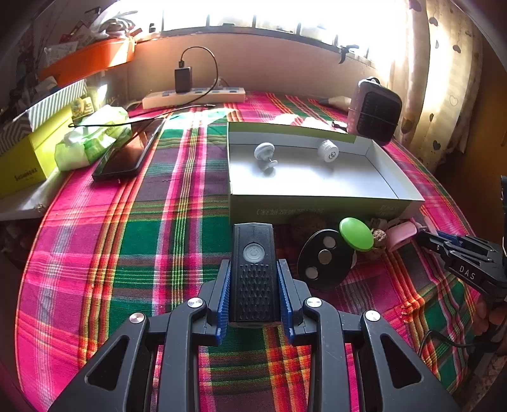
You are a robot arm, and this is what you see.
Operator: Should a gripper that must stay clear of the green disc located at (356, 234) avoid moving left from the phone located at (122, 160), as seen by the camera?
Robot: No
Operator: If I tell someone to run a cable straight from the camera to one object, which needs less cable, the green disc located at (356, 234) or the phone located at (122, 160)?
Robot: The green disc
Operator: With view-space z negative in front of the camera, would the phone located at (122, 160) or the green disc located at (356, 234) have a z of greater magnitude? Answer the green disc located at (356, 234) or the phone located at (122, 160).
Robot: The phone
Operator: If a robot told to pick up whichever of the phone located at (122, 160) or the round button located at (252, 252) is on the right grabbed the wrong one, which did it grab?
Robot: The phone
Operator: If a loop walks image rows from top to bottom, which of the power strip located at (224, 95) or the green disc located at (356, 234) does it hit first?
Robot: The power strip
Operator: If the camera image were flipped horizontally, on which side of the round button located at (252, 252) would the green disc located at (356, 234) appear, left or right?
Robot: Left
